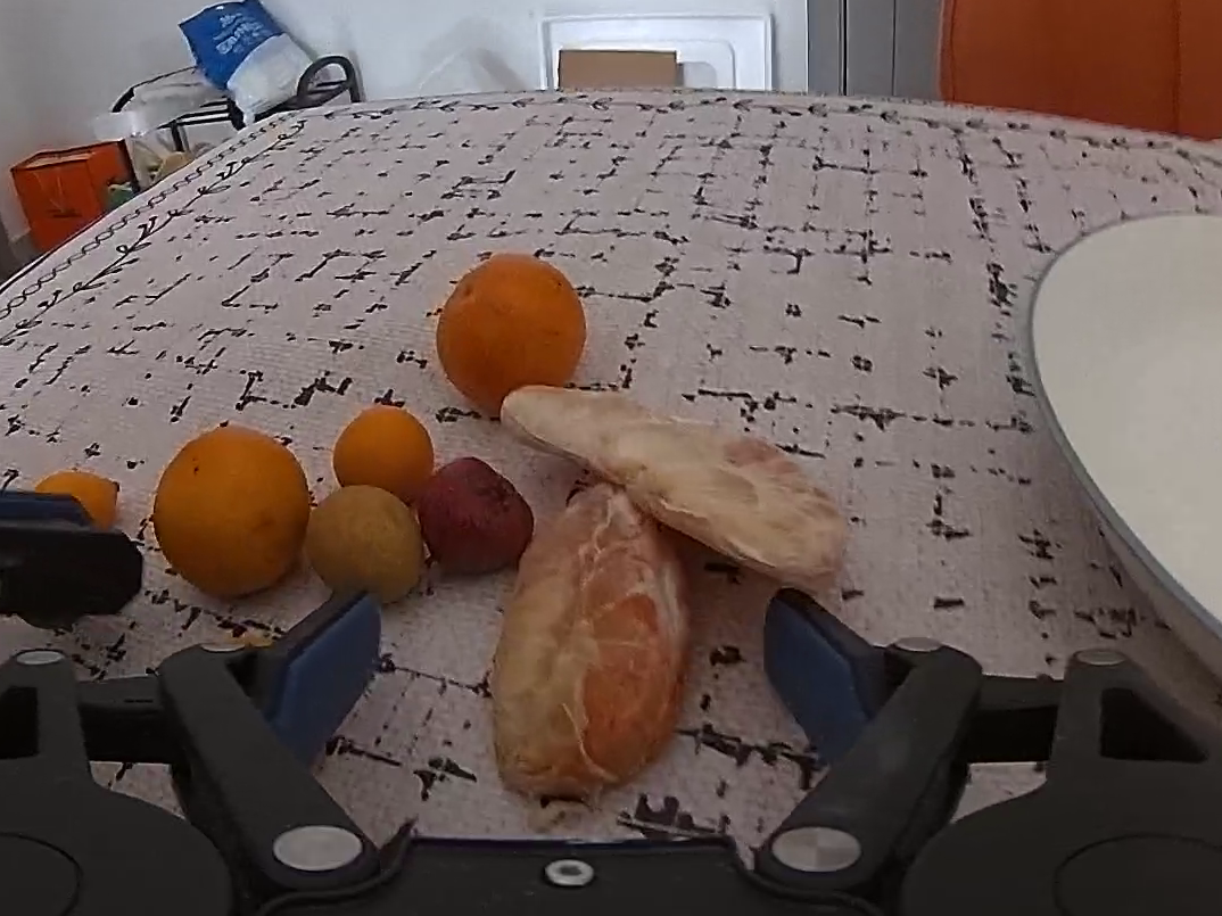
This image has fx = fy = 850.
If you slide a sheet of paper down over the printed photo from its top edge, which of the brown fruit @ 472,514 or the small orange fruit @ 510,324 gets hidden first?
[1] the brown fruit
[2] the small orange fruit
[2] the small orange fruit
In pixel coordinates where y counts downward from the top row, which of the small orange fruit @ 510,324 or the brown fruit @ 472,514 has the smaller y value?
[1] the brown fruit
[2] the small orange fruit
[2] the small orange fruit
